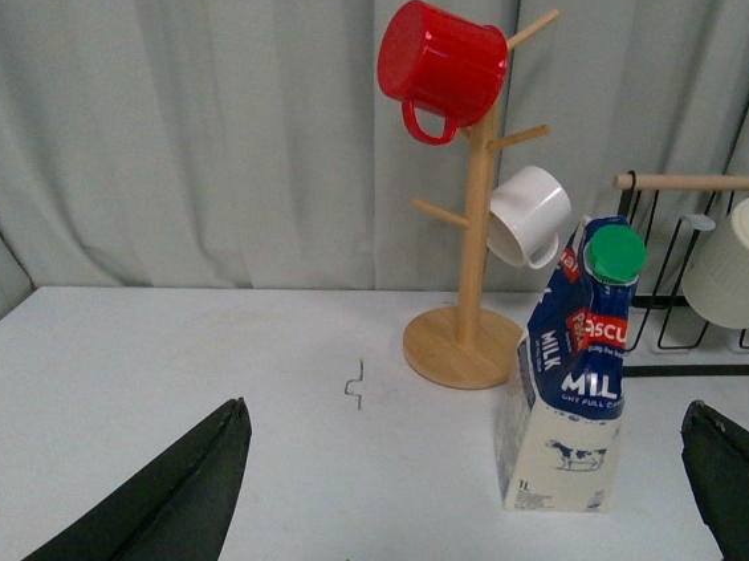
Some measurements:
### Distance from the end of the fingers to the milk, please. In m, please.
0.21

